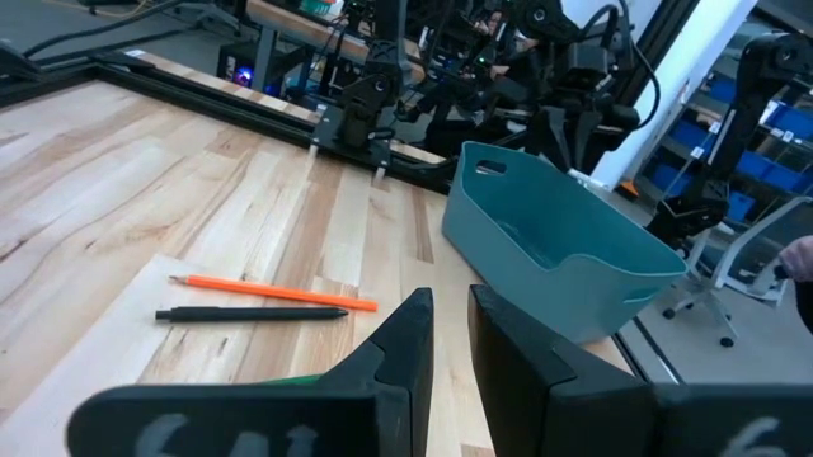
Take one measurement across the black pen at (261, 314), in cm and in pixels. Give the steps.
True size: about 14.3 cm
Edge pixels: (155, 314), (344, 314)
Apparent size = 344 - 155 = 189 px
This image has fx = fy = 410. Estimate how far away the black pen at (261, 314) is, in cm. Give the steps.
Distance from the camera = focal length * true size / apparent size = 410 * 14.3 / 189 = 31.0 cm
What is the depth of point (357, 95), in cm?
61.1
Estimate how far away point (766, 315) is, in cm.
340.4
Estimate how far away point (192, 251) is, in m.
0.363
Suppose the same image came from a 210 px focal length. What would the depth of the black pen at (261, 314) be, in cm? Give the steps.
Distance from the camera = focal length * true size / apparent size = 210 * 14.3 / 189 = 15.9 cm
